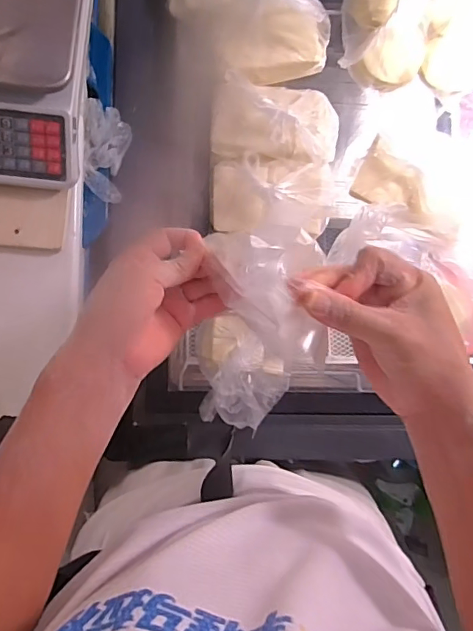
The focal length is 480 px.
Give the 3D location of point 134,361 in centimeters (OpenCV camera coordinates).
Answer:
(-7.8, 3.5, 37.2)

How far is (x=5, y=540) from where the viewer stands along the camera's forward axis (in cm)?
34.0

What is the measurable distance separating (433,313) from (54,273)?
454 mm

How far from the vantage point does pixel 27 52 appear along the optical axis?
49.7cm

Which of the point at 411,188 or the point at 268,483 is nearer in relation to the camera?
the point at 268,483

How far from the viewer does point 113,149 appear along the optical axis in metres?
0.63

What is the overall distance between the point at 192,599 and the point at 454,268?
48.5 centimetres

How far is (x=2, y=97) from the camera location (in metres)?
0.51

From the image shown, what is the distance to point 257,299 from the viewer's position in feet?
1.20

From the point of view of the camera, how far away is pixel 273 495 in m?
0.47

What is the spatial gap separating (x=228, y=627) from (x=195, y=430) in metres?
0.38

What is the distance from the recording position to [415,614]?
433 millimetres

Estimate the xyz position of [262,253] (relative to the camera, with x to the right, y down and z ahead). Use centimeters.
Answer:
(1.9, -4.8, 36.5)

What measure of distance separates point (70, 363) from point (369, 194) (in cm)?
52.7

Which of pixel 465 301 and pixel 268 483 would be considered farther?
pixel 465 301

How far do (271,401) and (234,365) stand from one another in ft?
0.31

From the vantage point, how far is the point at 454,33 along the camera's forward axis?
0.67 meters

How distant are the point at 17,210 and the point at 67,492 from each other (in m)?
0.38

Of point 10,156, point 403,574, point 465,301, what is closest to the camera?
point 403,574

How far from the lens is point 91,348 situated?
34.9cm

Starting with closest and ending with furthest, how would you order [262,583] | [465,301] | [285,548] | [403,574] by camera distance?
[262,583] < [285,548] < [403,574] < [465,301]

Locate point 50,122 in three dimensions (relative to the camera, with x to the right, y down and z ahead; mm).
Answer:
(-213, -220, 526)
